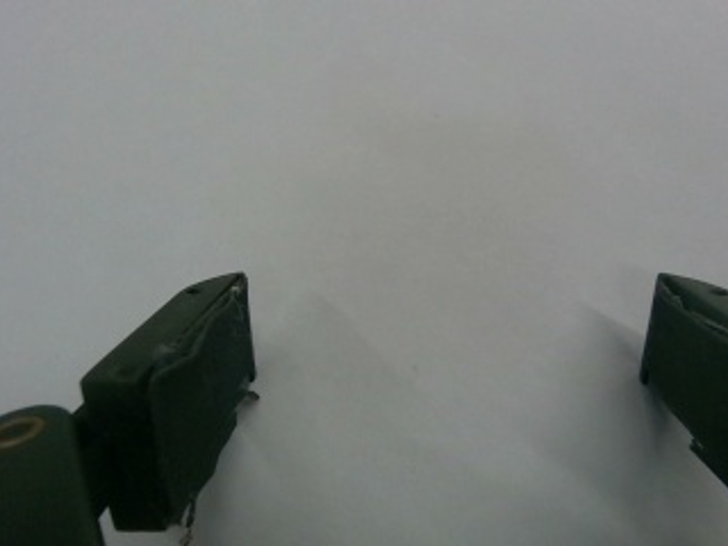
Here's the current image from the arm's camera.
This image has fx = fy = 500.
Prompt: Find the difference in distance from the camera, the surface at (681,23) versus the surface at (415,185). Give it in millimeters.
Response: 25mm

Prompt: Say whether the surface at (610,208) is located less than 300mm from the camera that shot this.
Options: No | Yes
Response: Yes

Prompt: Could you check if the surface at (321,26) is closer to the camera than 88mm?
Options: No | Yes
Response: No

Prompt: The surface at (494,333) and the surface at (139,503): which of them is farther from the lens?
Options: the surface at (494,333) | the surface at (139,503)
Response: the surface at (494,333)

